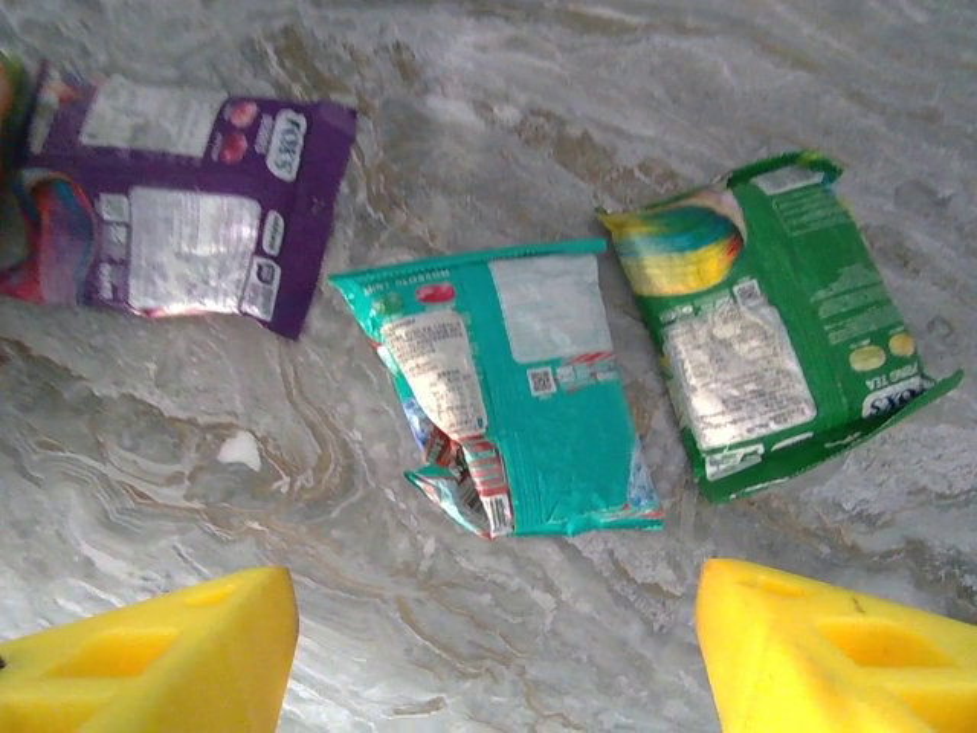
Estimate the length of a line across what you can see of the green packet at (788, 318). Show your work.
True span ≈ 15.1 cm
Edges: (734, 171), (838, 453)
Apparent span = √((838 - 734)² + (453 - 171)²) = 301 px
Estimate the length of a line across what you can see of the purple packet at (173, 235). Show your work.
True span ≈ 11.9 cm
Edges: (162, 315), (194, 91)
Apparent span = √((194 - 162)² + (315 - 91)²) = 226 px
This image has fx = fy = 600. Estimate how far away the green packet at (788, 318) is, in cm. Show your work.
Depth = focal length · true span / apparent span = 600 · 15.1 / 301 = 30.1 cm
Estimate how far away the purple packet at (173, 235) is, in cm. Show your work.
Depth = focal length · true span / apparent span = 600 · 11.9 / 226 = 31.6 cm
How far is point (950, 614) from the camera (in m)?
0.289
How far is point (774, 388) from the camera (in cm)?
28.5
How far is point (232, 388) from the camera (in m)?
0.300
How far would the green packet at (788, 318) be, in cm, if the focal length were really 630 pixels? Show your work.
Depth = focal length · true span / apparent span = 630 · 15.1 / 301 = 31.6 cm
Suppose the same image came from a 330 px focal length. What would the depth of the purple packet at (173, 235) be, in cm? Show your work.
Depth = focal length · true span / apparent span = 330 · 11.9 / 226 = 17.4 cm
